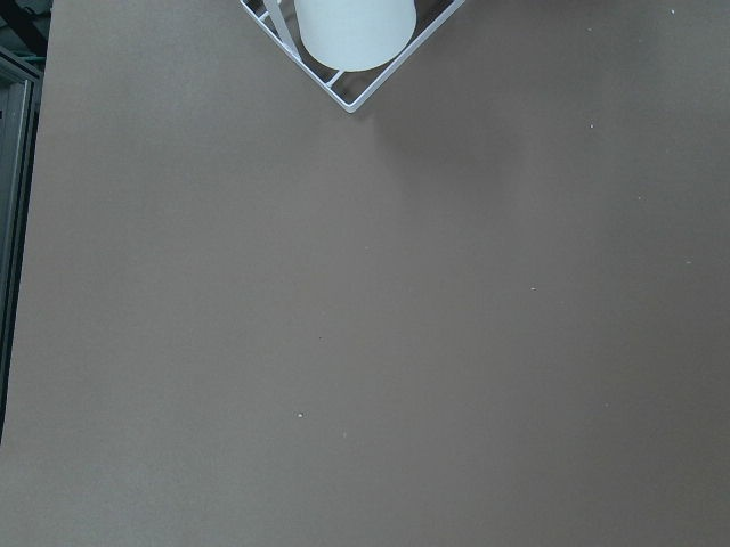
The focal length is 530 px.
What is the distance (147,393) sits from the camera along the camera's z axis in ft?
1.301

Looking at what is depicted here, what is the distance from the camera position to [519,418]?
380 millimetres

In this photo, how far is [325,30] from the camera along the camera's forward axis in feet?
0.956

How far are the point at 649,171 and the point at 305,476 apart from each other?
0.334m

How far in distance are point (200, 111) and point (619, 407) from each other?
0.378 meters

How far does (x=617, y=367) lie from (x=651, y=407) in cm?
3.7

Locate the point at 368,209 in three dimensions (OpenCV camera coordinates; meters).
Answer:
(0.003, -0.050, 0.393)

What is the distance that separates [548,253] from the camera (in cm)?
38.4

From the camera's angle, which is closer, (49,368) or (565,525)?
(565,525)

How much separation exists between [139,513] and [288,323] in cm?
17.9

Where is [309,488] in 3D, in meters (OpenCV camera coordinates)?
(-0.041, 0.154, 0.387)

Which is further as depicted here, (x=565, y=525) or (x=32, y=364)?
(x=32, y=364)

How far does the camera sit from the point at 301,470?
388 millimetres

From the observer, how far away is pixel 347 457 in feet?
1.266

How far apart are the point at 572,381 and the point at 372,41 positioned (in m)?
0.265

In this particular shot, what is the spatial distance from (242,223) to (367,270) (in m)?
0.101

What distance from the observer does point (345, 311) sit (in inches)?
15.39

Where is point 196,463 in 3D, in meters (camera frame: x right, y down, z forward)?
(-0.125, 0.138, 0.392)

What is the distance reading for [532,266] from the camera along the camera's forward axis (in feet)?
1.262

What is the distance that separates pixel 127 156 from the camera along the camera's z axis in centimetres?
40.6
